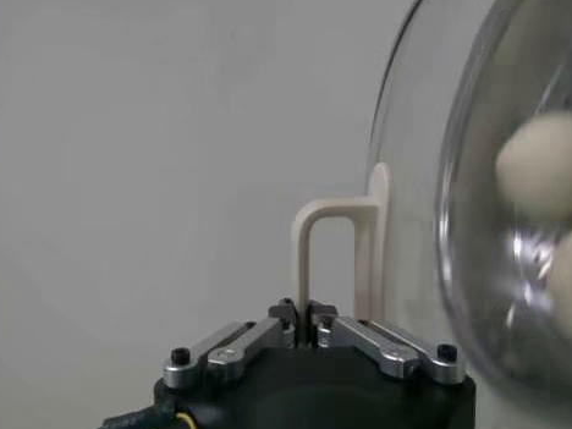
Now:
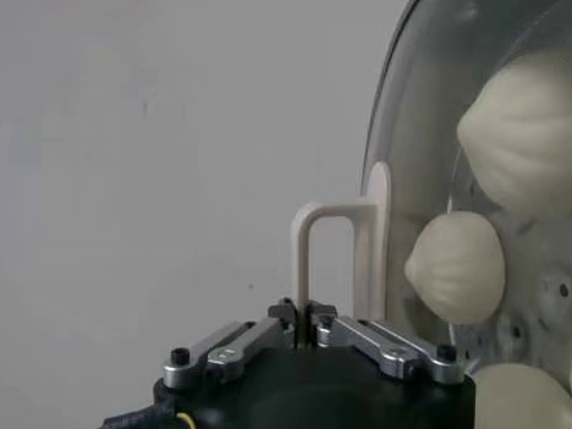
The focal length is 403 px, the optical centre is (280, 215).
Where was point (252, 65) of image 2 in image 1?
[343, 9]
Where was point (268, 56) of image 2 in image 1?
[359, 4]
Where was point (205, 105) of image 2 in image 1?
[294, 38]
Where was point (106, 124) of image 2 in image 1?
[199, 38]
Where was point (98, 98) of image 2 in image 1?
[196, 14]
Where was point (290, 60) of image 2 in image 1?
[379, 11]
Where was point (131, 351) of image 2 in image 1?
[180, 259]
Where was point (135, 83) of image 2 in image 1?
[232, 6]
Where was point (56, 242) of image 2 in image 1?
[130, 141]
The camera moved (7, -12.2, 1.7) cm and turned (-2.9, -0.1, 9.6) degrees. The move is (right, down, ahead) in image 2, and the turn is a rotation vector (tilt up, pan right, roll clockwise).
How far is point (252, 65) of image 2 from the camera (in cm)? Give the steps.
Match in image 1: (343, 9)
Lens distortion: small
Without the rotation = (343, 9) rotated by (2.9, 0.1, -9.6) degrees = (308, -25)
Shift in y = -25 - 65 = -90 px
Pixels from centre = -25 - 215 = -240 px
Depth = (focal length · move down - pixels from centre · move ahead) / shift = (403 · (-12.2) - (-240) · 1.7) / (-90) = (-4916.6 - (-408)) / (-90) = -4508.6 / (-90) = 50.1 cm
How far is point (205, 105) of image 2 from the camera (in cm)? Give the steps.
Match in image 1: (294, 38)
Lens distortion: small
Without the rotation = (294, 38) rotated by (2.9, 0.1, -9.6) degrees = (263, 13)
Shift in y = 13 - 105 = -92 px
Pixels from centre = 13 - 215 = -202 px
Depth = (focal length · move down - pixels from centre · move ahead) / shift = (403 · (-12.2) - (-202) · 1.7) / (-92) = (-4916.6 - (-343.4)) / (-92) = -4573.2 / (-92) = 49.7 cm
